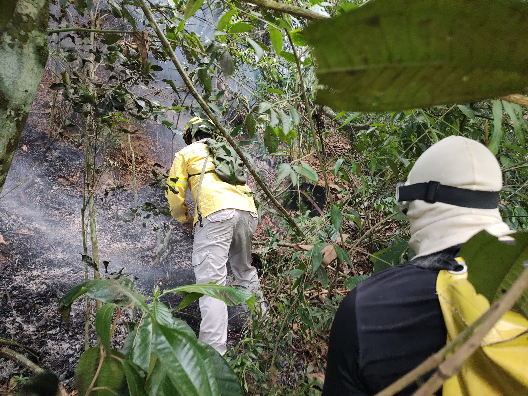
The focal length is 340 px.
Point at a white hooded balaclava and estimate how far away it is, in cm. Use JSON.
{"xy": [461, 175], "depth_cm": 96.3}
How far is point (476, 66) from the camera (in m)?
0.38
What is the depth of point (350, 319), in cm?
94.0
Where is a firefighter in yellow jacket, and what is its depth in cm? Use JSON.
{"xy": [214, 226], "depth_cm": 210.7}
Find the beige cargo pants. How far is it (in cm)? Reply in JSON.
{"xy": [213, 266], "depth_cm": 210.9}
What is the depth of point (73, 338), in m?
1.79
